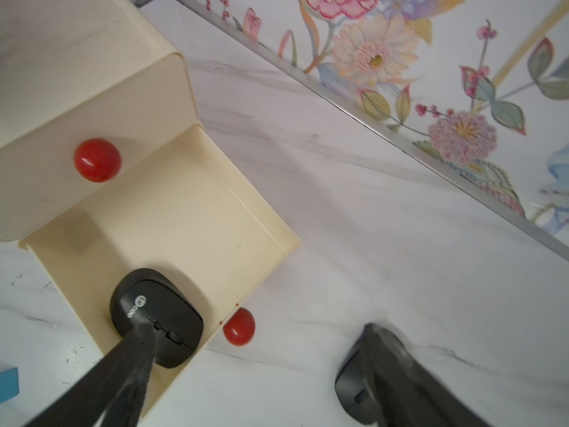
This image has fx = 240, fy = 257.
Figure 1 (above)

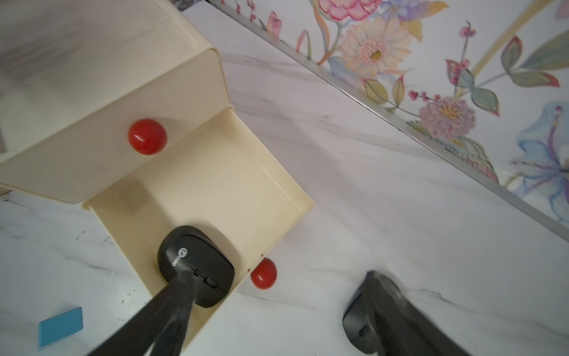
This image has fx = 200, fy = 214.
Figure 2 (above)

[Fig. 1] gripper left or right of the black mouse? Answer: right
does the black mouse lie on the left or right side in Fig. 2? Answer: left
